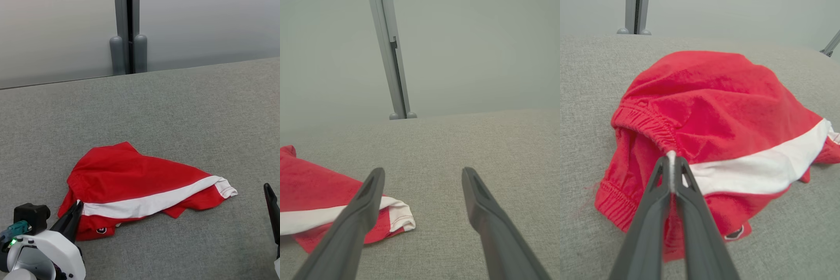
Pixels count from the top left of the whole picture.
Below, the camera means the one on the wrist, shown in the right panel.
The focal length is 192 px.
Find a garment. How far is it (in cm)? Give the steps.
Position in the image: (723, 116)
Opposite edges: (626, 92), (764, 206)
Span in pixels = sqrt((764 - 626)**2 + (206 - 92)**2) = 179 px
True span ~ 12.2 cm
Depth = focal length * true span / span in pixels = 192 * 12.2 / 179 = 13.1 cm
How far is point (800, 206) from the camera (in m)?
0.177
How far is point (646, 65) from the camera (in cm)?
25.1
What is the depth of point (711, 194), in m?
0.109
